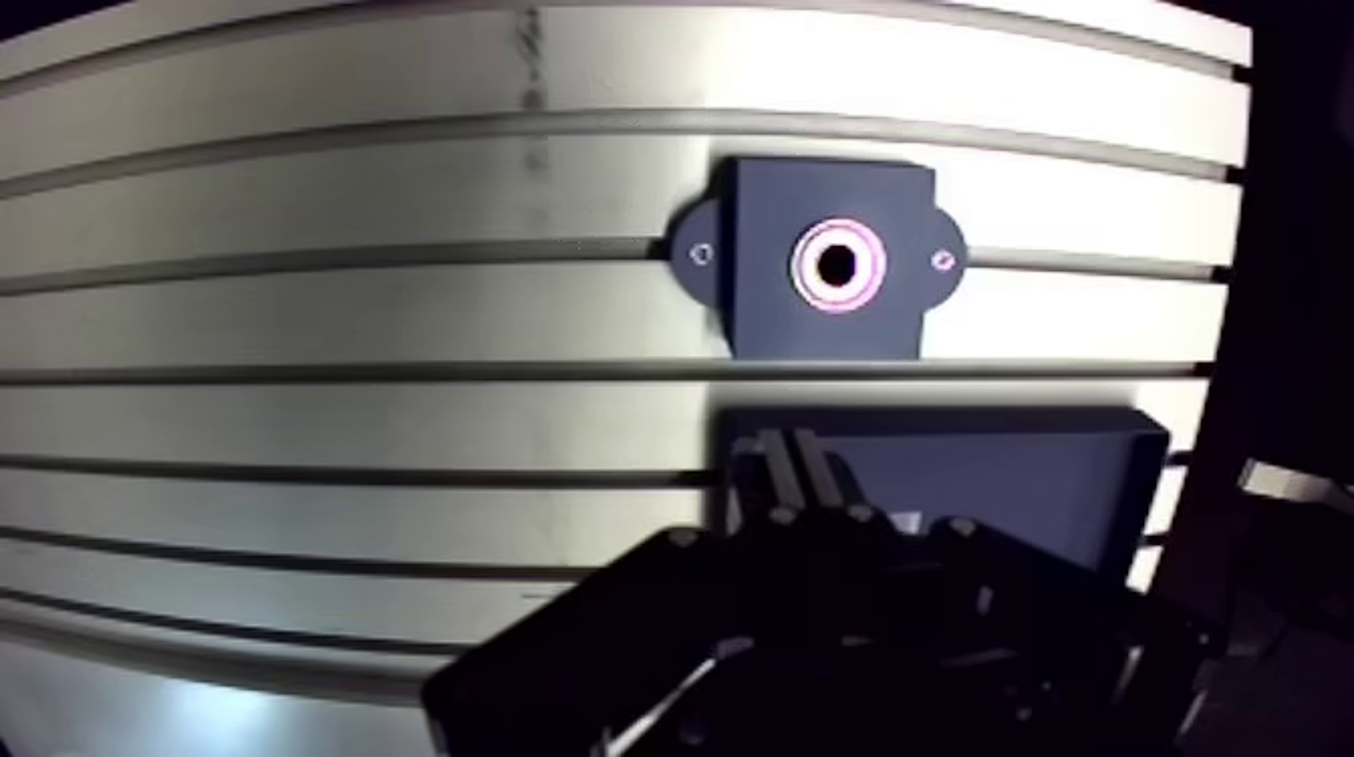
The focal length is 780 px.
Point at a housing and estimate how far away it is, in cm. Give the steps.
Pixel: (776, 200)
Opposite edges: (814, 158), (814, 359)
Apparent size = 359 - 158 = 201 px
Physical size ~ 7.5 cm
Distance = focal length * physical size / apparent size = 780 * 7.5 / 201 = 29.1 cm
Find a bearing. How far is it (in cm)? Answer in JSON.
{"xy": [806, 264], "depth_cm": 27.3}
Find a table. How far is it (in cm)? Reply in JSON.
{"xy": [303, 210], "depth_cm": 28.7}
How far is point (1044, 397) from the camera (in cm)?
32.3
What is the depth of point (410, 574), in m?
0.35
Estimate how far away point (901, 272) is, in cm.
27.6
